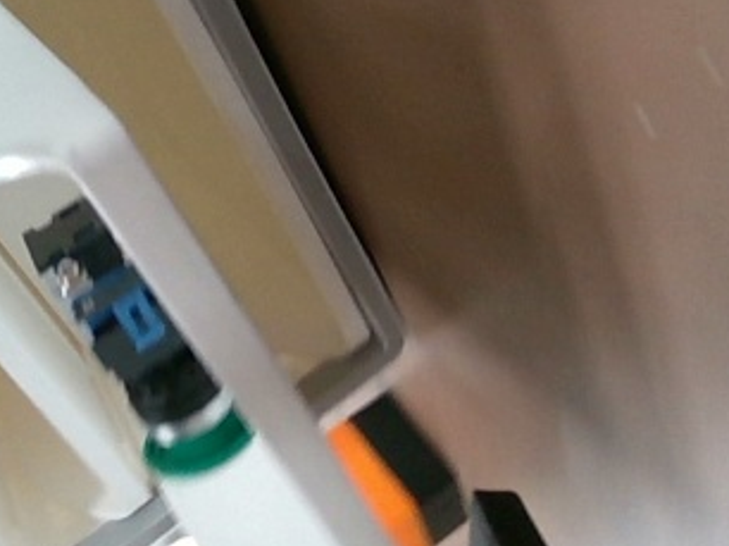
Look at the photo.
1. The point at (642, 504) or the point at (1, 36): which one is farther away from the camera?
point at (642, 504)
2. The point at (294, 96) or the point at (32, 53): which one is farther away from the camera?
point at (294, 96)
3. The point at (139, 189) or the button at pixel (134, 337): which one is farther away from the camera?
button at pixel (134, 337)
4. The point at (477, 56) or the point at (139, 215): which one is farther away from the camera?
point at (477, 56)
